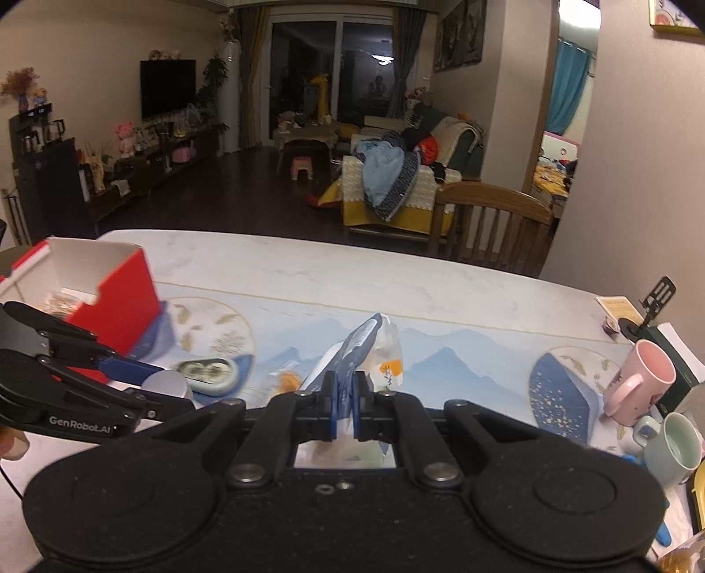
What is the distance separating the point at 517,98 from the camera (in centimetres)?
149.2

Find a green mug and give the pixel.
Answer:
[677, 445]

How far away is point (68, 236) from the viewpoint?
5.729 ft

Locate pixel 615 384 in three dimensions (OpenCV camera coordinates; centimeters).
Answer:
(36.9, 11.2, 32.7)

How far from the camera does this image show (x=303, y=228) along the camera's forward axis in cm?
230.8

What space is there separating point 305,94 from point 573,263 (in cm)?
449.6

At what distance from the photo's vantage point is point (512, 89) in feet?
4.809

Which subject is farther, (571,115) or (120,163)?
(571,115)

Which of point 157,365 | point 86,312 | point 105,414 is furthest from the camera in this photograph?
point 157,365

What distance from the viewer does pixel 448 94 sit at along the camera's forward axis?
9.026ft

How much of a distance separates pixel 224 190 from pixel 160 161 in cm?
85.5

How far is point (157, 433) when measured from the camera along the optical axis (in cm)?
6.7

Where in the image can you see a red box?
(110,291)

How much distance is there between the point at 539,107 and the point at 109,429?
227.4 centimetres

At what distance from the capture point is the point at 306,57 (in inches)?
147.80

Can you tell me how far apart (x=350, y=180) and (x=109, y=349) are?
1.824 m

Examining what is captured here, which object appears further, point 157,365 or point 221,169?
point 221,169

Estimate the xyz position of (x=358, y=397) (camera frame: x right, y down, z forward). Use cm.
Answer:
(0.4, 3.2, 10.6)

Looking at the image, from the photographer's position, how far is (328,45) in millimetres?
3626
